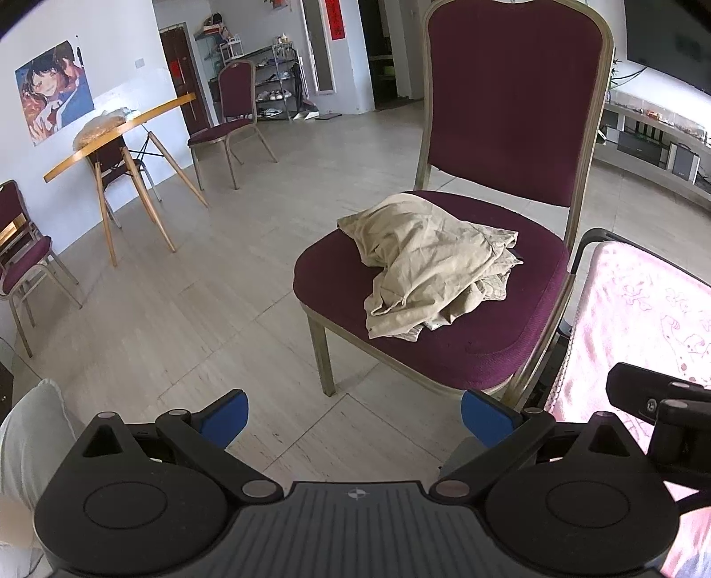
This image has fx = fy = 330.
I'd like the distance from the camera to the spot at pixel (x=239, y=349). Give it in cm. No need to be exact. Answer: Approx. 101 centimetres
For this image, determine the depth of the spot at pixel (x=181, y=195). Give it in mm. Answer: Approx. 2328 millimetres
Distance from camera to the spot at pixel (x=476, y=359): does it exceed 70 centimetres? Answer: No
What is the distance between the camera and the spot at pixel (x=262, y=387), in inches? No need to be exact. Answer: Approx. 35 inches
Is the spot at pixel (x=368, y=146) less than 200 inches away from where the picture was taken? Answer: Yes
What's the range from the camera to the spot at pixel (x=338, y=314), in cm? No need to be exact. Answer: Approx. 46 centimetres
